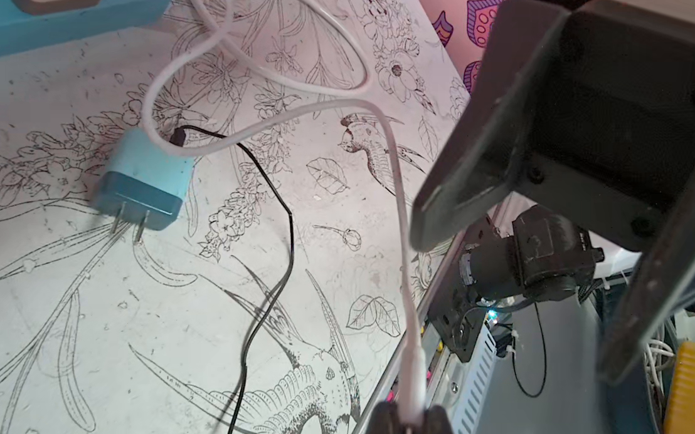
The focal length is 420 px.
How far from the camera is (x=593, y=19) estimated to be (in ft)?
0.370

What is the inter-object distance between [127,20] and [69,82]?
0.187ft

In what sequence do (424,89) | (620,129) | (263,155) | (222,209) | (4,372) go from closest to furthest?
(620,129) < (4,372) < (222,209) < (263,155) < (424,89)

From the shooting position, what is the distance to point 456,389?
0.427m

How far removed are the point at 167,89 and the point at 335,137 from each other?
153 millimetres

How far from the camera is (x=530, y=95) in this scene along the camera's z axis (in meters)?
0.127

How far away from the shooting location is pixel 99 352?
0.251m

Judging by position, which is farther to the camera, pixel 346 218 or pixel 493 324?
pixel 493 324

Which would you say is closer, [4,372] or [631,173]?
[631,173]

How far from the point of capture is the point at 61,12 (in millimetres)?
251

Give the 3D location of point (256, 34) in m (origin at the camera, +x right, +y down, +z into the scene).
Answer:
(-0.079, -0.154, 0.387)

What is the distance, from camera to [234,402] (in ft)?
0.945

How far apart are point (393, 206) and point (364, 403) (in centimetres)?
18.3

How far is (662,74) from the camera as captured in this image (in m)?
0.107

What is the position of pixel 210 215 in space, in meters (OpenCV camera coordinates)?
(-0.092, -0.002, 0.312)

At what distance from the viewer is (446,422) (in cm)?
8.7

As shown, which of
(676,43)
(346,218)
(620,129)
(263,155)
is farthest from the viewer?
(346,218)

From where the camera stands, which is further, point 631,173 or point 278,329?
point 278,329

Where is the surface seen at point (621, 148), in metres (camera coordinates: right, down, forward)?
(0.090, -0.021, 0.126)

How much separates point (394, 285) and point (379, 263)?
0.026 m

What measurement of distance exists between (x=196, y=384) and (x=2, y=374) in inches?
3.51

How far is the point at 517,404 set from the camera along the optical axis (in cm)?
49.3

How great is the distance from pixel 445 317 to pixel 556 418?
260 millimetres
